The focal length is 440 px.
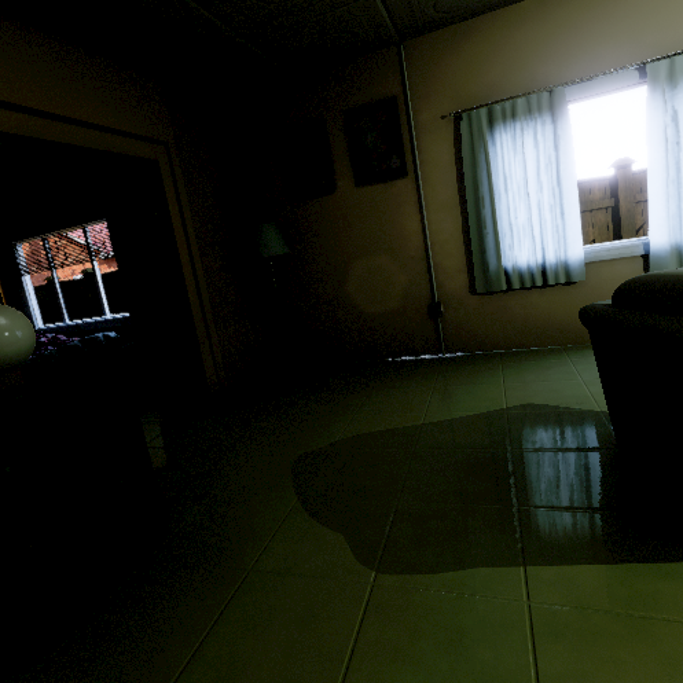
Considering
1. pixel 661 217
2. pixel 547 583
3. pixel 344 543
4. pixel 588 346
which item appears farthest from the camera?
pixel 588 346

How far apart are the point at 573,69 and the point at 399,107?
53.5 inches

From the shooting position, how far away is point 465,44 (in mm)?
3559

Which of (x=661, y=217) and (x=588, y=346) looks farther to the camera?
(x=588, y=346)

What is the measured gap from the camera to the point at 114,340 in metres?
4.99

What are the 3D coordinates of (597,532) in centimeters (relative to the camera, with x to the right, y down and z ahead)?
(93, 69, 171)

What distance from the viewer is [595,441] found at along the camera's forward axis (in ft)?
7.62

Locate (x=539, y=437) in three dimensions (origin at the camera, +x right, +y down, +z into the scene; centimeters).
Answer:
(106, 51, 245)

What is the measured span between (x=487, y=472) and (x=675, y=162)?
2886 millimetres

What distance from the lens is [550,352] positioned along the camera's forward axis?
12.6ft

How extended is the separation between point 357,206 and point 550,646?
359cm

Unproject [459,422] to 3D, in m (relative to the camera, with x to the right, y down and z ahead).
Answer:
(0.72, 0.49, 2.78)

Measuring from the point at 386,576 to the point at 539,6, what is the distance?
13.4 ft

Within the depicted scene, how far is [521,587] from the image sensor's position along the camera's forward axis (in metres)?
1.51

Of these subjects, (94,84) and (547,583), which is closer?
(547,583)

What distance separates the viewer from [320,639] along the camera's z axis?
1.43 meters

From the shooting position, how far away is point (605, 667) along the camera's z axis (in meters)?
1.23

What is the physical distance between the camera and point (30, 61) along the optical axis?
2406mm

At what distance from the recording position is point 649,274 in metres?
1.70

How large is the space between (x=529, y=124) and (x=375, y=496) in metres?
3.17

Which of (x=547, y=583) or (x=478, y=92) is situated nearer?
(x=547, y=583)

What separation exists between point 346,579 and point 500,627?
1.74 ft

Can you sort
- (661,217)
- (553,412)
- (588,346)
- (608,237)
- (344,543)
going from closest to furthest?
(344,543) → (553,412) → (661,217) → (588,346) → (608,237)
